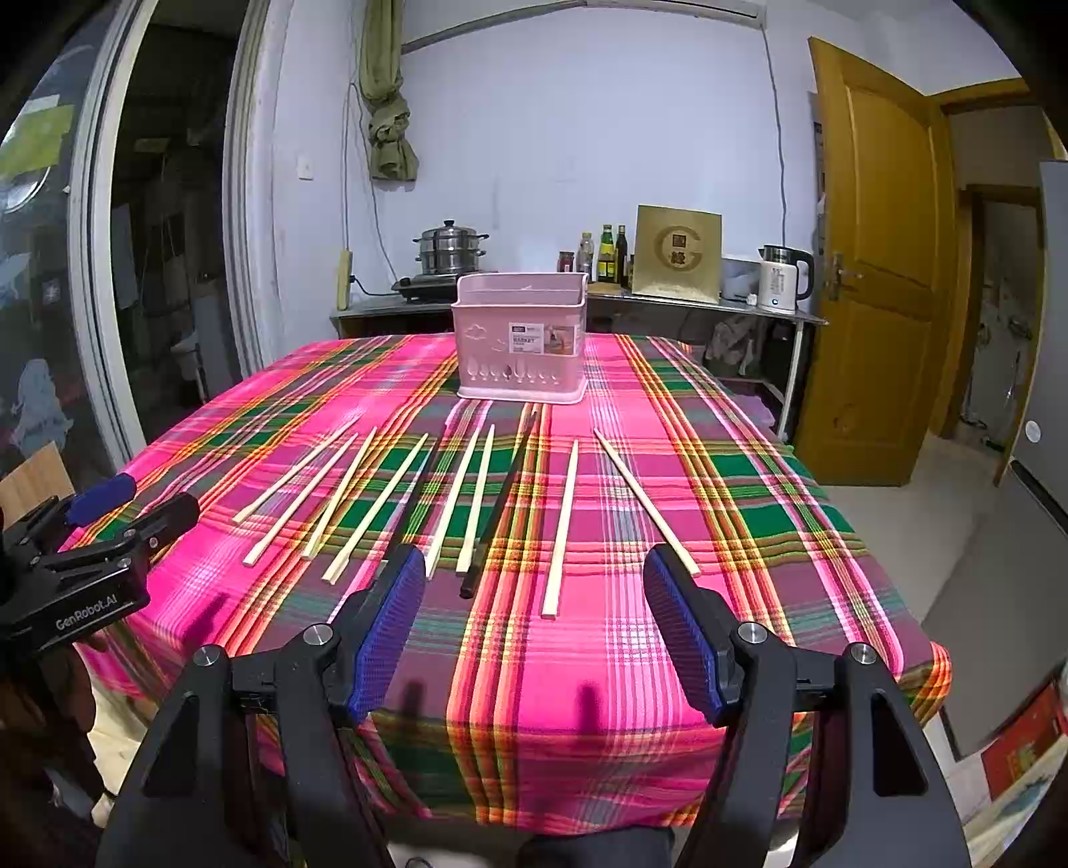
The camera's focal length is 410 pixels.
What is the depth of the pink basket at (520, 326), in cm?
45.8
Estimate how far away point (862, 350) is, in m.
1.199
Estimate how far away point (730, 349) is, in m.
1.535
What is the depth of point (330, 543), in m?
0.246
